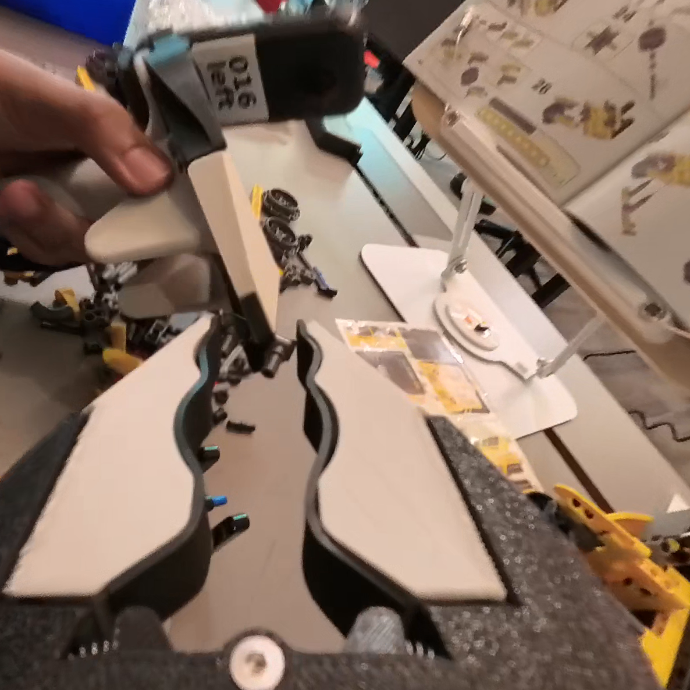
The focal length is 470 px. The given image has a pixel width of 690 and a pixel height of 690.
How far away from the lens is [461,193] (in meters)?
3.236

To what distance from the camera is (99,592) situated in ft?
0.186

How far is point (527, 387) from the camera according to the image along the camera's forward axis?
471 mm

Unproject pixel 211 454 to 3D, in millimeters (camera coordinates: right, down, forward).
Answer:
(-59, 48, 194)

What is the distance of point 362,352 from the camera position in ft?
1.207

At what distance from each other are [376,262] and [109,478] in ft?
1.375

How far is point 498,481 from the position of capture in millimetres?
85

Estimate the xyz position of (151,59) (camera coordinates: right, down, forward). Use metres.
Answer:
(-0.070, -0.101, 0.162)

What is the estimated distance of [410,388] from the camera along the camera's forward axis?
37.0 centimetres

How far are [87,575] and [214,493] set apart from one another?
175mm

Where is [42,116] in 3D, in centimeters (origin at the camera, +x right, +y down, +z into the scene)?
(-11.5, -8.7, 16.4)

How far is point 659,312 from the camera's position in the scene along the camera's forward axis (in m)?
0.300

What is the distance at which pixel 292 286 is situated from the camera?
0.374 m

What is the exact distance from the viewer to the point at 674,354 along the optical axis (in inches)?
12.06
